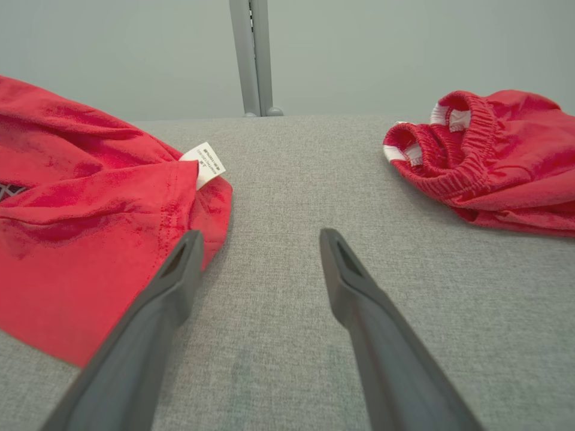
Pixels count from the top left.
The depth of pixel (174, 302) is 7.6 centimeters.
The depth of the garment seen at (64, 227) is 16.6 centimeters.
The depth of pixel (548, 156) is 20.0 centimeters.
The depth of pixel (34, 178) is 18.3 centimeters.
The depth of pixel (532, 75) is 62.6 centimeters.
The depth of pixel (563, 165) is 20.6 centimeters.
